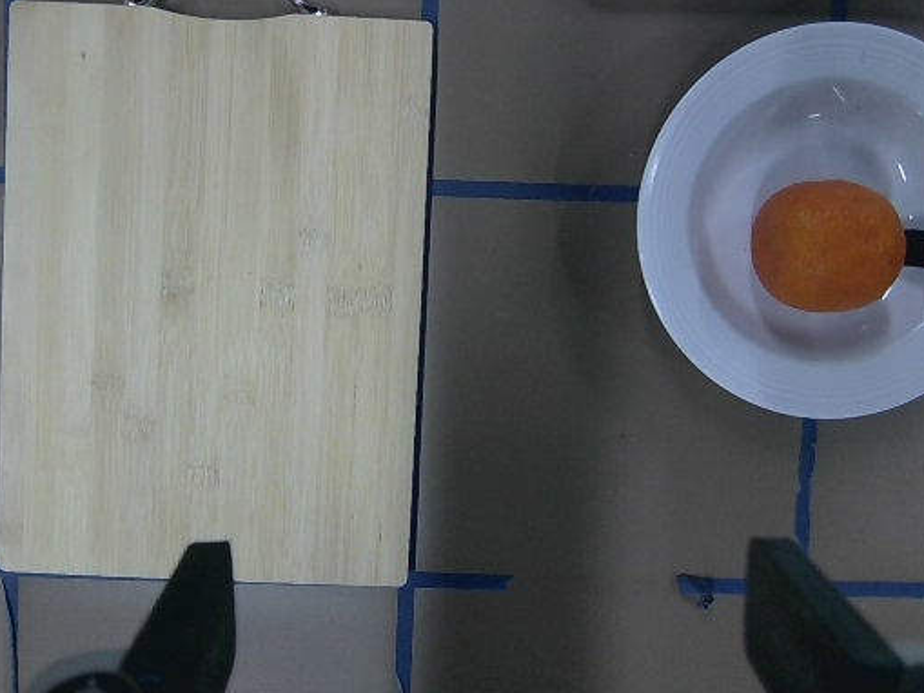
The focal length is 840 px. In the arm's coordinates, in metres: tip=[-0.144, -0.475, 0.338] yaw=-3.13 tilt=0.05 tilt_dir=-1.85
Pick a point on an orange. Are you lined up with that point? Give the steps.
Orange: at (825, 238)
Spot straight below the gripper: (430, 322)
Error right in the image ≈ 0.204 m
Error up in the image ≈ 0.051 m
Image right, in the arm's axes = (cos(yaw), sin(yaw)) = (cos(-3.13), sin(-3.13)) = (-1.000, -0.012)
Image up, in the arm's axes = (-sin(yaw), cos(yaw)) = (0.012, -1.000)
Move = error right × image right + error up × image up = 0.204 × (-1.000, -0.012) + 0.051 × (0.012, -1.000) = (-0.203, -0.053) m
New position = tip + move = (-0.144, -0.475) + (-0.203, -0.053) = (-0.347, -0.528) m
Distance to move = √((-0.203)² + (-0.053)²) = 0.210 m
Lined up (within 0.02 m)? 0.210 ≥ 0.02, so no
